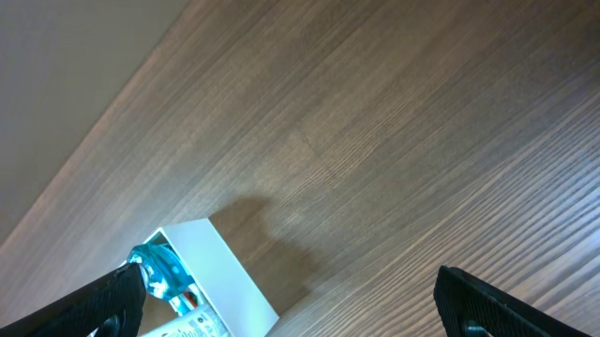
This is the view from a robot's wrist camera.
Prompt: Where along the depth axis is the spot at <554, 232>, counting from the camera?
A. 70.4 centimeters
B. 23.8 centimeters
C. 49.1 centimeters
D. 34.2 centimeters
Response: D. 34.2 centimeters

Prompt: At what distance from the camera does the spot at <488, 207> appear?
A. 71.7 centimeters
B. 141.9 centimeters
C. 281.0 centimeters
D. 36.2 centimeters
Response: D. 36.2 centimeters

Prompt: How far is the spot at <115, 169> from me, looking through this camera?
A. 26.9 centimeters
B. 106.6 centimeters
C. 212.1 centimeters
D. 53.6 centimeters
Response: D. 53.6 centimeters

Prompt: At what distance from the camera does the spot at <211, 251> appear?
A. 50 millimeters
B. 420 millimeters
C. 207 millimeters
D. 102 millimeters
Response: B. 420 millimeters

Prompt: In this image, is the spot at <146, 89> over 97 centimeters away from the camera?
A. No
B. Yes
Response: A. No

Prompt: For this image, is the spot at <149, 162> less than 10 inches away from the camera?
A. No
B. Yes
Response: A. No

